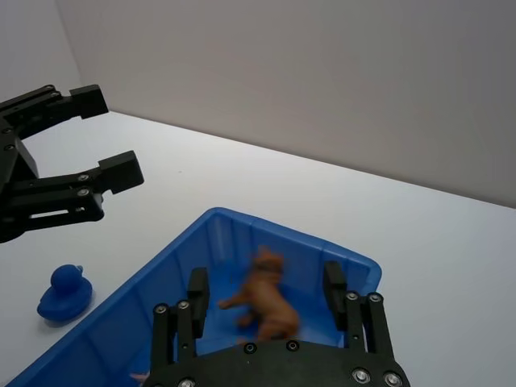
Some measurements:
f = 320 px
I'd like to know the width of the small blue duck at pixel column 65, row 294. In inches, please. about 1.7 inches
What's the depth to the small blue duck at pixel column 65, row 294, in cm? about 31.1 centimetres
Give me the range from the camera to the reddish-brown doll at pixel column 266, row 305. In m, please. about 0.278 metres
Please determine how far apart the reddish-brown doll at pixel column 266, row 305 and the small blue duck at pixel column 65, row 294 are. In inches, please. about 7.9 inches
